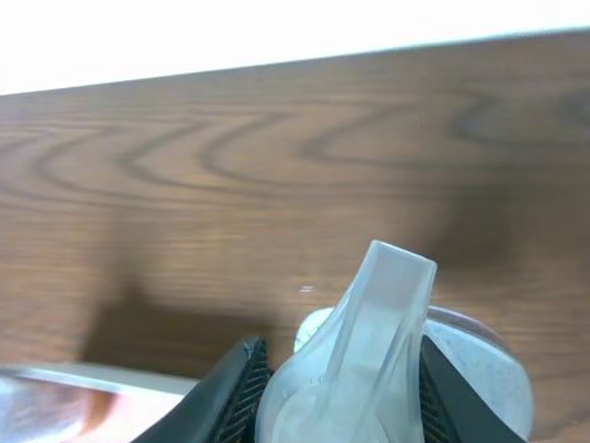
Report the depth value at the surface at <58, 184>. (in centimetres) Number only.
46.8
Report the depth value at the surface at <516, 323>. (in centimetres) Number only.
29.7
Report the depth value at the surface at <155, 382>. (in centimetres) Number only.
36.0
